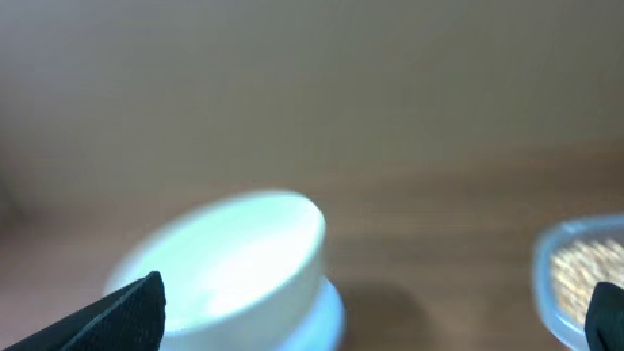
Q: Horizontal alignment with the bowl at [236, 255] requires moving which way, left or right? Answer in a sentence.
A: The bowl at [236, 255] is positioned to the gripper's left.
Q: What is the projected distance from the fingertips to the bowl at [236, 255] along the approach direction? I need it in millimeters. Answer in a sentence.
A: The remaining forward travel before the fingers are even with the bowl at [236, 255] is 262 mm.
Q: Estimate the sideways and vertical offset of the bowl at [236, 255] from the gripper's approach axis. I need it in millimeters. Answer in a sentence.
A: To line the gripper up with the bowl at [236, 255] in its own frame, it should move 136 mm to the left and 201 mm down.
